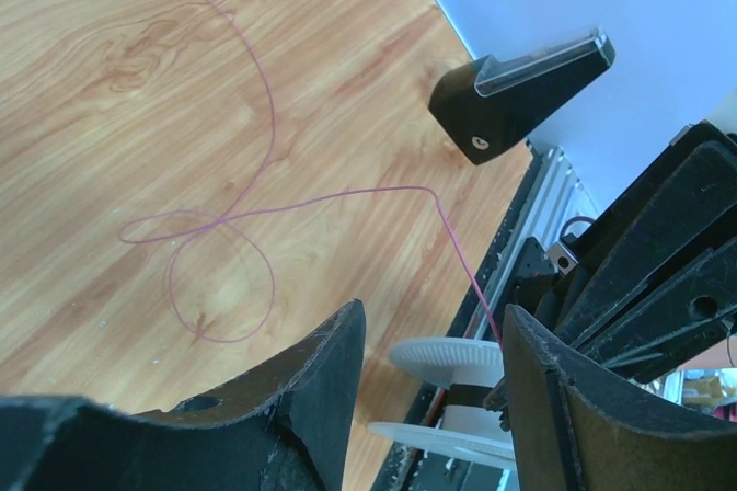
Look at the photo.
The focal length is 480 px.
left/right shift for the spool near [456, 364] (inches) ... 0.7 right
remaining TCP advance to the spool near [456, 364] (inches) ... 3.7
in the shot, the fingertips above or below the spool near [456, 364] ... above
